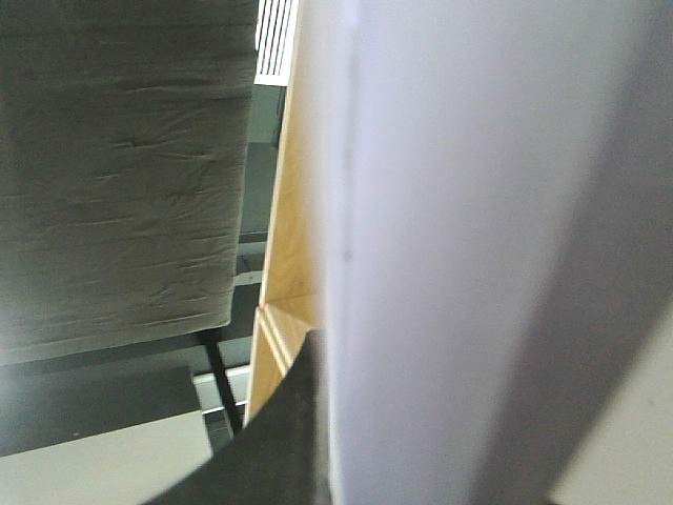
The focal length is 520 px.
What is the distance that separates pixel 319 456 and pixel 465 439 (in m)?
0.025

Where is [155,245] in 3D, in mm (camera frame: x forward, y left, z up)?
(1011, 352, -19)

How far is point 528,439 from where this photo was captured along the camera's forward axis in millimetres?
97

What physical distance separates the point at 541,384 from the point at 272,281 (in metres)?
0.493

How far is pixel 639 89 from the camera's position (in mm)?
68

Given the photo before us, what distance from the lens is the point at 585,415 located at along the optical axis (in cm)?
24.5

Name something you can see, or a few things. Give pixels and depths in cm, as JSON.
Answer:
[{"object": "paper", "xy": [462, 210], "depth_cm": 7.8}]

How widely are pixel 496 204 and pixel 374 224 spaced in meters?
0.026

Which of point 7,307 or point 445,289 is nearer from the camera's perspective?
point 445,289

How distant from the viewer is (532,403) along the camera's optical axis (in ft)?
0.298

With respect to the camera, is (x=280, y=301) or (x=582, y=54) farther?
(x=280, y=301)

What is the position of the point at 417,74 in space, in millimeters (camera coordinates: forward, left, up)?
(92, -14, 29)

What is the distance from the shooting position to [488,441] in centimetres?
8.3

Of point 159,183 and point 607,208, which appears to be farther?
point 159,183

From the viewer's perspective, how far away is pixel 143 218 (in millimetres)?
976

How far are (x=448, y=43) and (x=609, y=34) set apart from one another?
0.020 m

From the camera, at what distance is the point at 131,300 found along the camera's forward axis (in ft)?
3.438

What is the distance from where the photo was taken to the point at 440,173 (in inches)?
3.22
